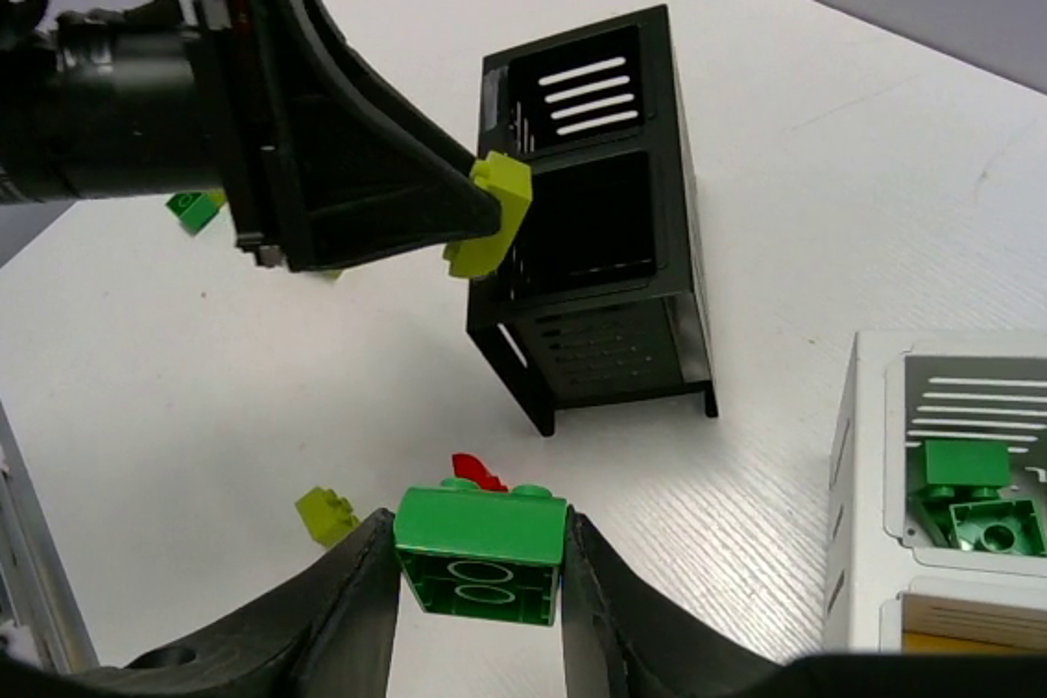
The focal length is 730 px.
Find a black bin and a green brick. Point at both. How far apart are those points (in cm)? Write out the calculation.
Black bin: pixel (588, 318), depth ≈ 35.2 cm
Green brick: pixel (481, 553), depth ≈ 13.1 cm
Difference in the image plane ≈ 9.2 cm
Depth difference = 35.2 - 13.1 = 22.1 cm
Distance = sqrt(difference in the image plane^2 + depth difference^2) = sqrt(9.2^2 + 22.1^2) = 23.9 cm
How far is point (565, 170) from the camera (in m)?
0.365
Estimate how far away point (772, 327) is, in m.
0.435
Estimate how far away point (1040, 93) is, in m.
0.439
